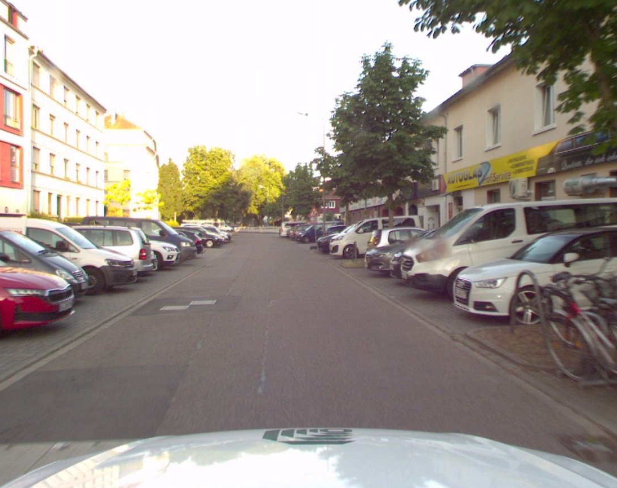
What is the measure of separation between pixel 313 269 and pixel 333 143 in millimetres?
15846

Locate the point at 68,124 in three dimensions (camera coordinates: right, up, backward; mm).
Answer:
(-20627, 10074, -46166)

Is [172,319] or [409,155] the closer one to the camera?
[172,319]

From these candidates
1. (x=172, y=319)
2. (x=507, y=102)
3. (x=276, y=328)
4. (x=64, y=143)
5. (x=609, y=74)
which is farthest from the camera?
(x=64, y=143)

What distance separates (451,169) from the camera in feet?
94.5

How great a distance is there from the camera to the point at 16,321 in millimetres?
7568

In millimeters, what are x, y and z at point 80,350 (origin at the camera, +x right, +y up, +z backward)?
(-3059, -1404, -7335)

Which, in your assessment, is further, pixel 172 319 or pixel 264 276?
pixel 264 276

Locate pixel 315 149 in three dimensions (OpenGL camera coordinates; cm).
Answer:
(45, 617, -3579)

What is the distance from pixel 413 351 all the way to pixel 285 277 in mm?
10718

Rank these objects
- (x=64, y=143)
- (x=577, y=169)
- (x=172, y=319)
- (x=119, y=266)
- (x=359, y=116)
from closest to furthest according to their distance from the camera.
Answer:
(x=172, y=319), (x=119, y=266), (x=577, y=169), (x=359, y=116), (x=64, y=143)

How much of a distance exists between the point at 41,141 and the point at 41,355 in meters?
37.9

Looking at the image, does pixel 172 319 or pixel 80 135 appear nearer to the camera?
pixel 172 319

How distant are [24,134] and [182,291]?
1142 inches

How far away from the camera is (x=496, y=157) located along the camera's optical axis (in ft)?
76.0

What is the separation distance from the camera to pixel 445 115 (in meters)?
29.6

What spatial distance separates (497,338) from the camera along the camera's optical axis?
757cm

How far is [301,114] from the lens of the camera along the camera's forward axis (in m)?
34.1

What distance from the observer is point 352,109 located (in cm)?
2009

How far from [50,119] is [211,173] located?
1542 centimetres

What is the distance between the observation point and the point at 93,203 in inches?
2142

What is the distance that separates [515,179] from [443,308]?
40.0 ft

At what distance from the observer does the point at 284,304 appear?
11.2 metres
